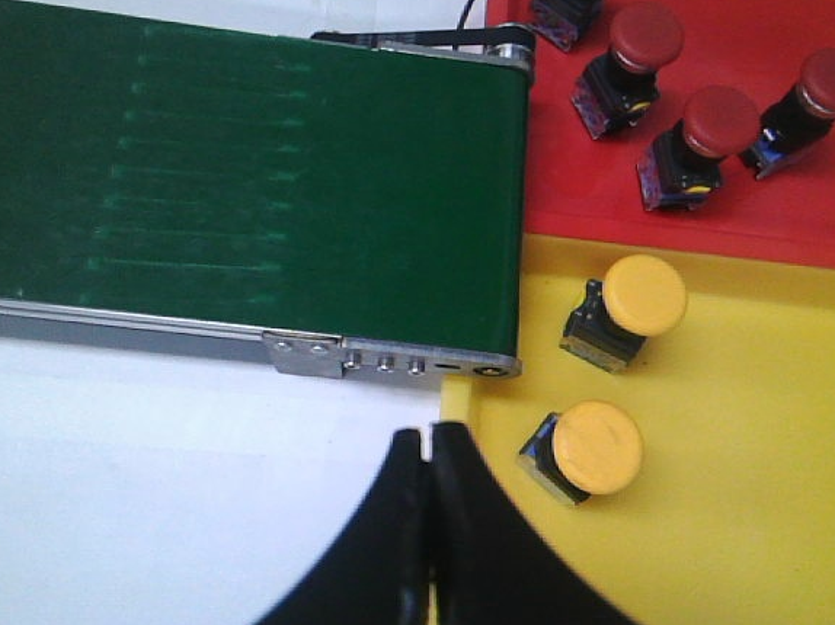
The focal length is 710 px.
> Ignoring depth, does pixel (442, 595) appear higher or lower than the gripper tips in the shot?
Lower.
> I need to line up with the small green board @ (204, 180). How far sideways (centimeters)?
10.4 centimeters to the left.
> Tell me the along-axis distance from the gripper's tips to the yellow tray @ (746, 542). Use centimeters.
19.6 centimeters.
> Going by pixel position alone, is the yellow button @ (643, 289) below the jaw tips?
No.
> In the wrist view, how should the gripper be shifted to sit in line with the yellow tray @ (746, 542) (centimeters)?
15.6 centimeters to the right and 17.5 centimeters down.
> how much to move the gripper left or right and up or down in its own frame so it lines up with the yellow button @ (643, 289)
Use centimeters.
9.3 centimeters to the right and 4.2 centimeters down.
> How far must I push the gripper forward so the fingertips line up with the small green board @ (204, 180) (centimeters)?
22.2 centimeters.
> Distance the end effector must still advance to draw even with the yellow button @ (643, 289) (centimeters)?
20.1 centimeters.
